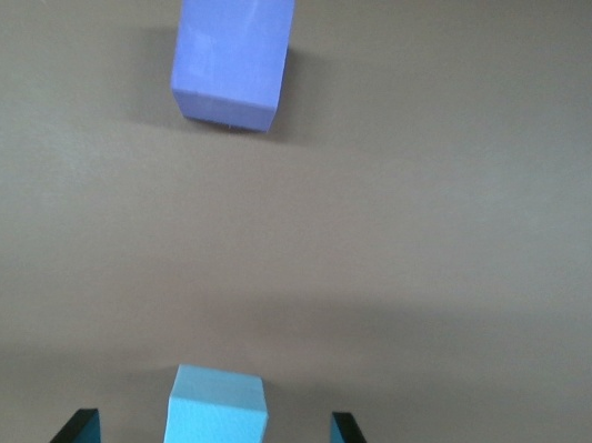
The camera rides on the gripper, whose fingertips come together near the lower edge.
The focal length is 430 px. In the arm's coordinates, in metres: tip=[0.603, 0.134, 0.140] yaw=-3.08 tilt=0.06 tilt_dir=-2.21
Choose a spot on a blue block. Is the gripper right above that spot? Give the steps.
Blue block: pixel (233, 41)
Going straight down, the gripper lands at: (222, 337)
Gap right in the image ≈ 0.009 m
Gap up in the image ≈ 0.178 m
Image right, in the arm's axes = (cos(yaw), sin(yaw)) = (cos(-3.08), sin(-3.08)) = (-0.998, -0.062)
Image up, in the arm's axes = (-sin(yaw), cos(yaw)) = (0.062, -0.998)
Move = gap right × image right + gap up × image up = 0.009 × (-0.998, -0.062) + 0.178 × (0.062, -0.998) = (0.002, -0.178) m
Target = tip + move = (0.603, 0.134) + (0.002, -0.178) = (0.605, -0.044) m
Distance to move = √(0.002² + (-0.178)²) = 0.178 m
Lined up (within 0.02 m)? 0.178 ≥ 0.02, so no
